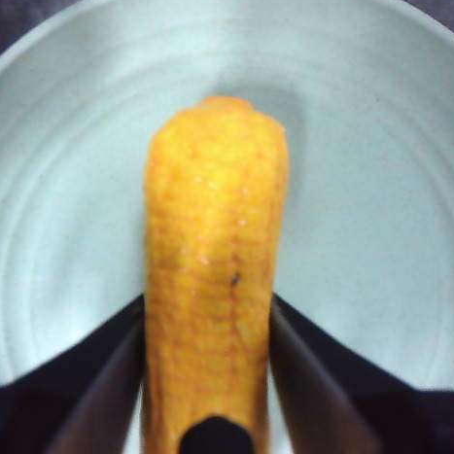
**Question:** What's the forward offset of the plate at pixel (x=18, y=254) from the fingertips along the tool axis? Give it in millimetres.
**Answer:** 15mm forward.

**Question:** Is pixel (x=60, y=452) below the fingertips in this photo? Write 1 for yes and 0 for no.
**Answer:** 1.

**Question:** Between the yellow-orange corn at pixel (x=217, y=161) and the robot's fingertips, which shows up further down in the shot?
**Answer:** In the shot, the robot's fingertips appear further down.

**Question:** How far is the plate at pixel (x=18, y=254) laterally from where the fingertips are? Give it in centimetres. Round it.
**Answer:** Close to 6cm left.

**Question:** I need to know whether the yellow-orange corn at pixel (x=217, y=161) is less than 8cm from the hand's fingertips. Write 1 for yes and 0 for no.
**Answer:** 1

